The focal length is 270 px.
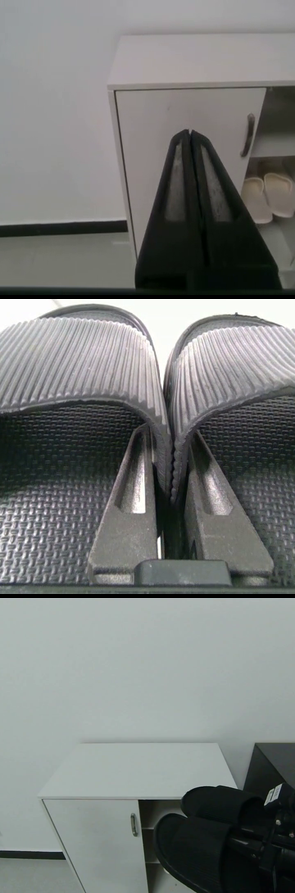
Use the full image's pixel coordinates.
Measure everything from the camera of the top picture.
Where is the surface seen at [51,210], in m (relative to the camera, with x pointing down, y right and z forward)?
(0.245, -0.369, 1.072)

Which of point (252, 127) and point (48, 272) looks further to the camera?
point (48, 272)

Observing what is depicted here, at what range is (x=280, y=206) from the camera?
759 millimetres

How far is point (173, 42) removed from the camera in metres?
0.60

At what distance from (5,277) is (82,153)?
1.933 ft

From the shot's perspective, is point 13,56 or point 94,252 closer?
point 13,56

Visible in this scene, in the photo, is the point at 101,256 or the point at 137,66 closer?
the point at 137,66

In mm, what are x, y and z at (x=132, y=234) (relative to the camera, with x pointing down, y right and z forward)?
(220, -37, 678)

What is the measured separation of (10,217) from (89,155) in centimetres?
47.1

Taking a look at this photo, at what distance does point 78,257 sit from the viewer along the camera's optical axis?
42.48 inches

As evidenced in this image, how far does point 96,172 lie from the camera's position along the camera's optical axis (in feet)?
3.12

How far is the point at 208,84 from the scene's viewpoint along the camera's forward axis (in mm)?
439

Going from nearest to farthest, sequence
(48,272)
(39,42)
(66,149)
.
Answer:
(39,42) → (66,149) → (48,272)

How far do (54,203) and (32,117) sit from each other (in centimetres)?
37.9

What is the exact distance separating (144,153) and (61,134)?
1.399ft

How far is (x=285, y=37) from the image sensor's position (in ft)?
2.08

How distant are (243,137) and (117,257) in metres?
0.78

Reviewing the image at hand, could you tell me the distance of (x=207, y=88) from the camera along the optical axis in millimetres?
444

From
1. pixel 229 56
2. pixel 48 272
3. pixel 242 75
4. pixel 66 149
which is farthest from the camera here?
pixel 48 272

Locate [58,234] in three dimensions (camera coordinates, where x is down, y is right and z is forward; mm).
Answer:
(365, -368, 1146)

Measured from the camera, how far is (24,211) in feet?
3.53

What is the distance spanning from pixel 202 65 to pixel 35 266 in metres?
0.99

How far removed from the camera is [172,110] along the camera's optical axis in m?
0.47
